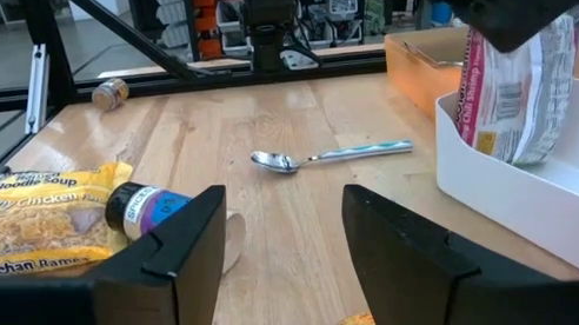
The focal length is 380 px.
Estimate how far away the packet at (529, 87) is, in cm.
32.8
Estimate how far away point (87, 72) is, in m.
3.410
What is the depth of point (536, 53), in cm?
30.1
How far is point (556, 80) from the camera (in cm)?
30.7
